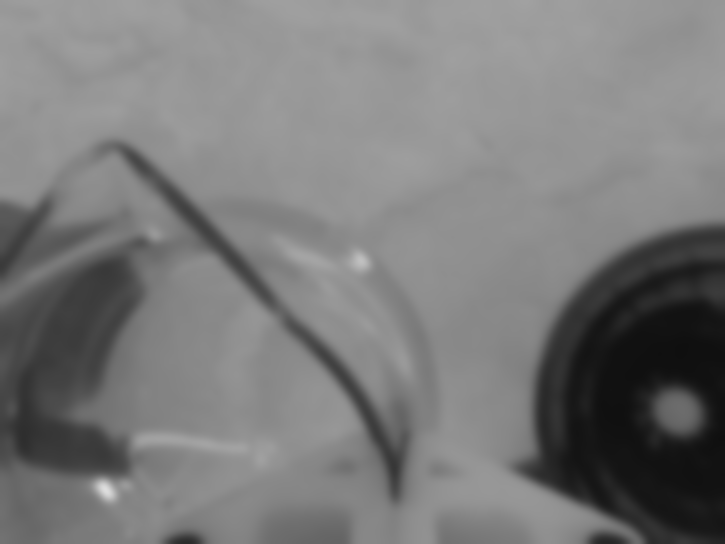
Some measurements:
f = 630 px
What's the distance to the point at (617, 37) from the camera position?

Close to 11 in.

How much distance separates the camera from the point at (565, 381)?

Somewhere near 7 in.

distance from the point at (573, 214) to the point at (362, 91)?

5 in

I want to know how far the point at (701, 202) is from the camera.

10 in, roughly.

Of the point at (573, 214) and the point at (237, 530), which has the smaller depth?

Going with the point at (237, 530).

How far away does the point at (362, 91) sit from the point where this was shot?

It's 12 in away.

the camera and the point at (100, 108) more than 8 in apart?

Yes

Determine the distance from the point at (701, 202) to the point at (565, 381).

The distance is about 5 in.

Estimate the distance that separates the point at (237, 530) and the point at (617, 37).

I get 11 in.

